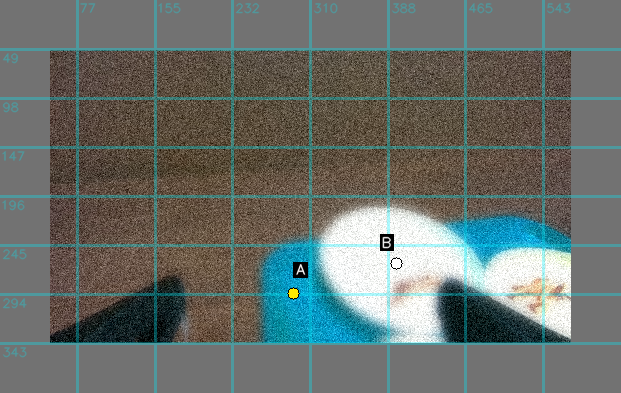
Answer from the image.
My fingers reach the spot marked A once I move 20 mm left, 157 mm down and 149 mm forward.
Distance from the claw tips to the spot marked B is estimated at 259 mm.
